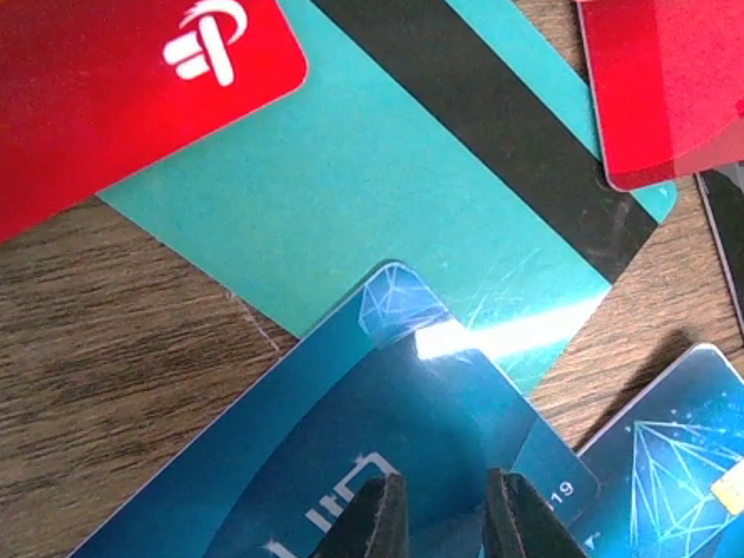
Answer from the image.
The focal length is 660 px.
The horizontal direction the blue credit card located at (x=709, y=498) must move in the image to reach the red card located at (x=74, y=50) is left.
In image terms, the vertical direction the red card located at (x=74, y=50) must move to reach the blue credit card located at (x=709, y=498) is down.
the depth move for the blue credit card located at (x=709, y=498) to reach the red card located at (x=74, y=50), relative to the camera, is closer
